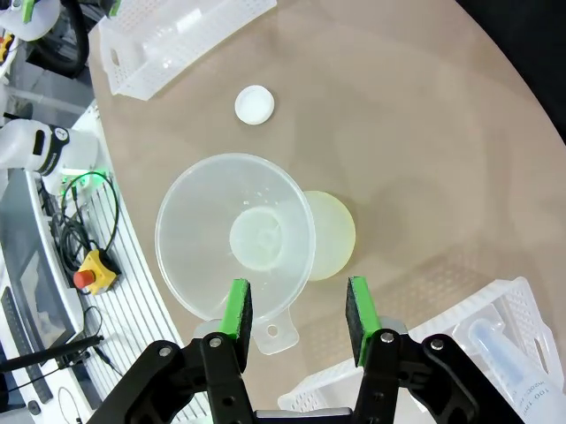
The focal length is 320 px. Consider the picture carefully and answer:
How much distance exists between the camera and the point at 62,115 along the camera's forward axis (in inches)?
69.14

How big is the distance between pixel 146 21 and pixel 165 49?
193 mm

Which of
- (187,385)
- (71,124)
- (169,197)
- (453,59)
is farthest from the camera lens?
(71,124)

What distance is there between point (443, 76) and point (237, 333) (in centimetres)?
38.0

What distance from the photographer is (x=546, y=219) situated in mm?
294

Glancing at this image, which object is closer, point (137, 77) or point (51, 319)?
point (137, 77)

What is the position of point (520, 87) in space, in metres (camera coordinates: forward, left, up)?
(0.304, -0.299, 0.166)

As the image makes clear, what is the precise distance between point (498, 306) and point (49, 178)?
0.899 m

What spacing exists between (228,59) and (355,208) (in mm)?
287

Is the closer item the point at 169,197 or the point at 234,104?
the point at 169,197

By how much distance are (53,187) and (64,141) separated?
13.1cm

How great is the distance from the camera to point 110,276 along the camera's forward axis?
634mm

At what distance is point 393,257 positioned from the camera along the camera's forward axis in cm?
35.4

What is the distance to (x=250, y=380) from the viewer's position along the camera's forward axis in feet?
1.328

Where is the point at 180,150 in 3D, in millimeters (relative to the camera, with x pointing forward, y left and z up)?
(453, 154, 99)

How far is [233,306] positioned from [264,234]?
0.336 ft

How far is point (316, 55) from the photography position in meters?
0.390

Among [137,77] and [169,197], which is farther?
[137,77]

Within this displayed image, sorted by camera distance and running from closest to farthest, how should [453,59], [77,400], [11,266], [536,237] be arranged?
[536,237] → [453,59] → [77,400] → [11,266]

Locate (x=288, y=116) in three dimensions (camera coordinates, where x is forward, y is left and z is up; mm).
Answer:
(400, -5, 131)

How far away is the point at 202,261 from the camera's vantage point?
20.7 centimetres

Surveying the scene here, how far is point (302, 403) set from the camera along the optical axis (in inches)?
13.20

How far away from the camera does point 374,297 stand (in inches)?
14.13
